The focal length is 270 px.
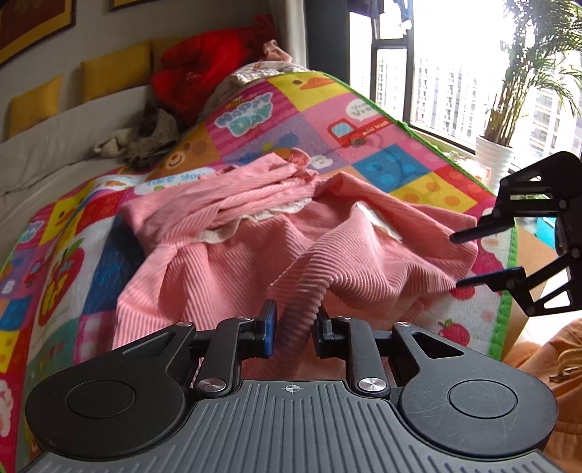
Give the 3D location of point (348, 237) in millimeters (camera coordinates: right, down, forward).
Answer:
(35, -2, 165)

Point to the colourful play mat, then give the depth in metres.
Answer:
[364, 109], 0.503 metres

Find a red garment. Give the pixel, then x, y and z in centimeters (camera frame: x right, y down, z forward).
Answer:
(196, 62), at (-38.6, -72.8, 89.2)

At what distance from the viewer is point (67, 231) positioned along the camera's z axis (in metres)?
0.376

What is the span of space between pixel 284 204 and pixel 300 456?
0.295 m

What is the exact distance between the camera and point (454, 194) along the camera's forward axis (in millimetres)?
328

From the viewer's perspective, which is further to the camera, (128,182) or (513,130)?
(513,130)

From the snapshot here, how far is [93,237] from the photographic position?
12.17 inches

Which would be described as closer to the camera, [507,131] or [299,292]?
[299,292]

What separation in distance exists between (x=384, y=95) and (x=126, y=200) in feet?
10.860

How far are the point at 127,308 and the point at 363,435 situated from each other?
0.183 meters

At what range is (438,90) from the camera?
7.092ft

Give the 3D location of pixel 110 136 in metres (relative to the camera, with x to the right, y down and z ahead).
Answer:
(-0.767, -0.441, 0.903)

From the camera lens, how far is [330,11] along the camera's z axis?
911 millimetres

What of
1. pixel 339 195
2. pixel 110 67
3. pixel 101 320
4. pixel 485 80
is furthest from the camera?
pixel 485 80

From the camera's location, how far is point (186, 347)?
0.077 meters

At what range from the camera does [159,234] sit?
24.4 cm

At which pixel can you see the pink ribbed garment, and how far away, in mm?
(255, 233), 270 mm

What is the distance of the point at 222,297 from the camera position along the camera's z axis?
214mm

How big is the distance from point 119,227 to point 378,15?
295.0 cm
